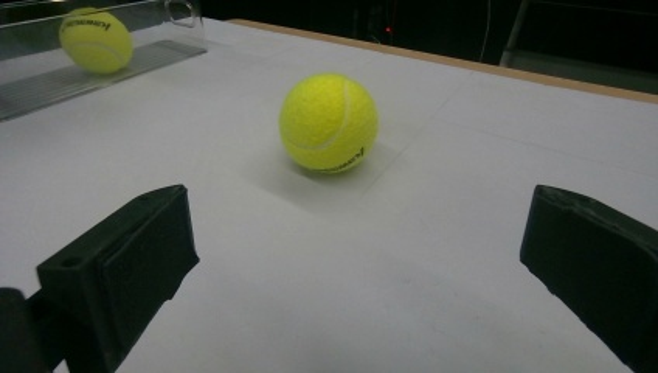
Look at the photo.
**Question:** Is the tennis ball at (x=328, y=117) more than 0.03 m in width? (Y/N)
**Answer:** Y.

